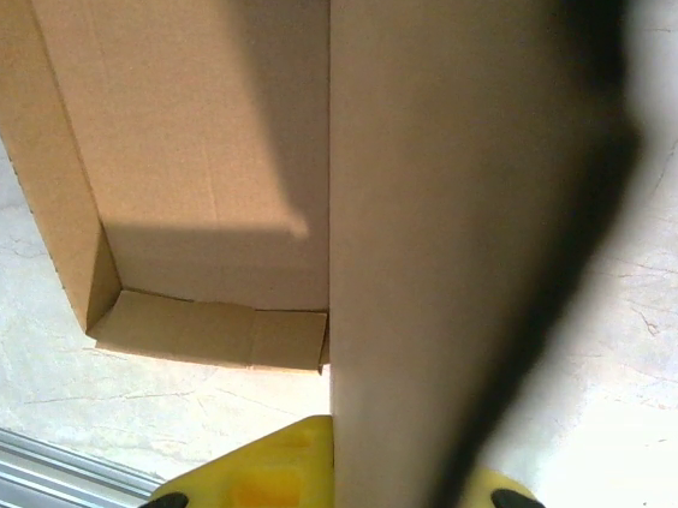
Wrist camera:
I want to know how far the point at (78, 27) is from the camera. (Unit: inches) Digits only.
8.3
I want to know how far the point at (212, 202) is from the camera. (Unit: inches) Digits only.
10.2
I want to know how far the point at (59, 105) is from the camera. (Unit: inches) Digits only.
8.9
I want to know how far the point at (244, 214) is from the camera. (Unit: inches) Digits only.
10.3
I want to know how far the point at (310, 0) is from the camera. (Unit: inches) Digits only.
8.1
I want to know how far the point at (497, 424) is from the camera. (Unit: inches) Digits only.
11.9
